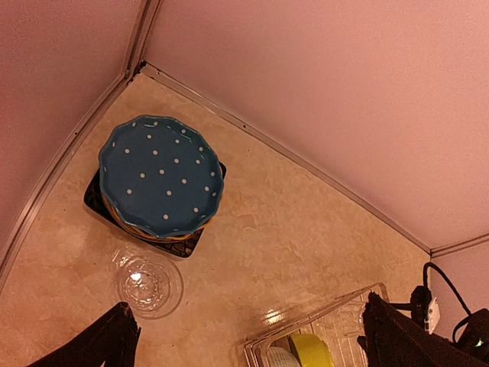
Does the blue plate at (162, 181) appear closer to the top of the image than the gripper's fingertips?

yes

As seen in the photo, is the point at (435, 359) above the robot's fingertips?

no

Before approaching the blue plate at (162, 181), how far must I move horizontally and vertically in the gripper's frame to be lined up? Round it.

12 cm left / 8 cm down

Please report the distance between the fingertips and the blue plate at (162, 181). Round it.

~33 cm

